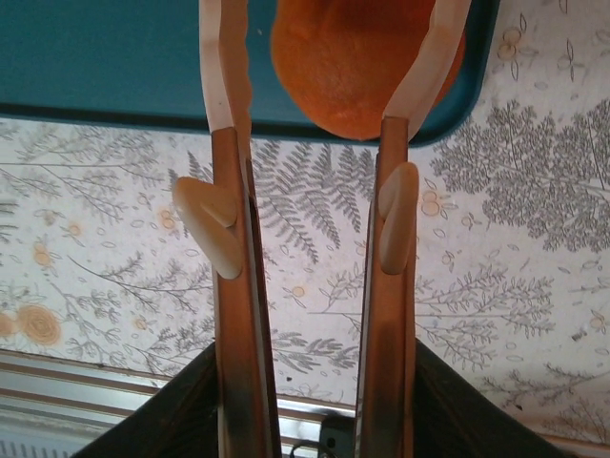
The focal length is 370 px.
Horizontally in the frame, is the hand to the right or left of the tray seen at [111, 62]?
right
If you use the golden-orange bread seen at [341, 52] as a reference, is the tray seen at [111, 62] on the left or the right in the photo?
left
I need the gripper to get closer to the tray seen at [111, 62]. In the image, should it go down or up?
up
